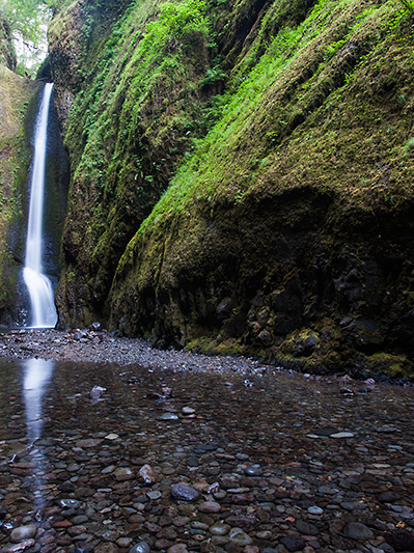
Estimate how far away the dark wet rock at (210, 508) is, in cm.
253.1
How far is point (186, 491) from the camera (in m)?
2.707
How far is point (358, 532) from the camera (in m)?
2.174
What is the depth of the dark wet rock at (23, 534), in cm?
228.7
